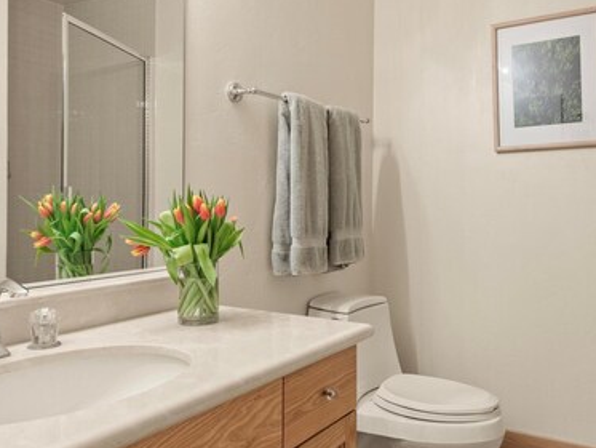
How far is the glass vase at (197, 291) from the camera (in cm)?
134.6
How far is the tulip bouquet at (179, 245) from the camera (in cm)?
136.8
